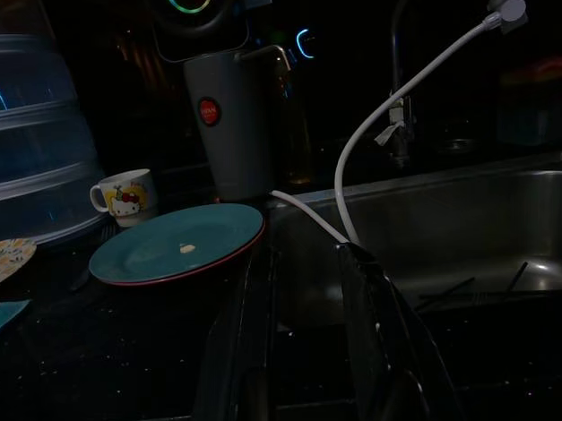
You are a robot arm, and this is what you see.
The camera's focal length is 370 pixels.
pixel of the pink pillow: pink pillow not visible
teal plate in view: yes
